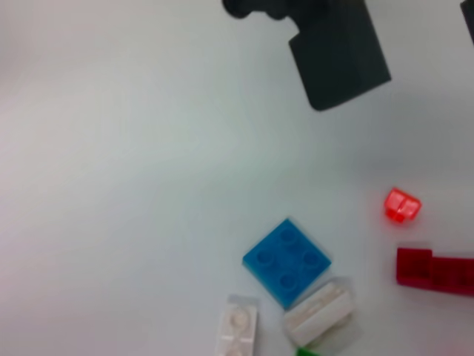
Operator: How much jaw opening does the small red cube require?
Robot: 1.7 cm.
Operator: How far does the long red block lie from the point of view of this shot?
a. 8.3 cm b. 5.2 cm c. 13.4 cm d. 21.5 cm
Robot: d
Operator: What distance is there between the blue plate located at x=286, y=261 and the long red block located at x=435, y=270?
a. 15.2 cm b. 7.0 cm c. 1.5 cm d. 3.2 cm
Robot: b
